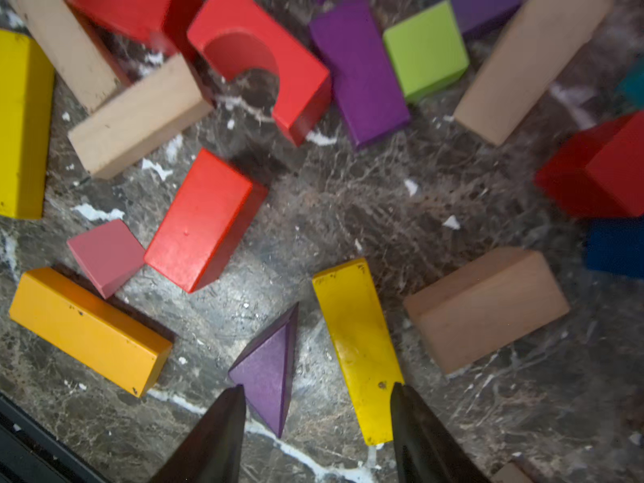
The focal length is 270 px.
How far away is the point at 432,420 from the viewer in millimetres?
76

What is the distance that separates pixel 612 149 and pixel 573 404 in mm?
126

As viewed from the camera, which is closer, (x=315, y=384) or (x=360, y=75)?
(x=360, y=75)

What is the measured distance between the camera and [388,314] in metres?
0.153

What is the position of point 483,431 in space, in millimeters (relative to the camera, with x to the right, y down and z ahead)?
(92, 101, 154)

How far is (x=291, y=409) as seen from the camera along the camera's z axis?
0.523 feet

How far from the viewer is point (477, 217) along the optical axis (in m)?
0.147

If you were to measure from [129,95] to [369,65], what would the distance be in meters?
0.121

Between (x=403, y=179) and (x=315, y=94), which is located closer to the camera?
(x=315, y=94)

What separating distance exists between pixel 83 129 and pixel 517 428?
0.281m

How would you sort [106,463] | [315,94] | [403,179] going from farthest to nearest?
[106,463] > [403,179] > [315,94]

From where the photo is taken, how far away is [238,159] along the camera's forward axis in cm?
15.1

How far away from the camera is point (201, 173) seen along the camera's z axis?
4.85 inches

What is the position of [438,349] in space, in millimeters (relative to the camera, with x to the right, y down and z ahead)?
(52, 46, 123)

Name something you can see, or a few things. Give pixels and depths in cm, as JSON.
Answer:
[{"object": "purple wedge brick", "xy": [269, 368], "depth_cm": 12.9}, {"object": "yellow bar", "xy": [357, 343], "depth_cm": 14.0}]

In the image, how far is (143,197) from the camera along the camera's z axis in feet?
0.512

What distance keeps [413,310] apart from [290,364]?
0.067m

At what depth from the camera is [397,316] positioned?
153 millimetres
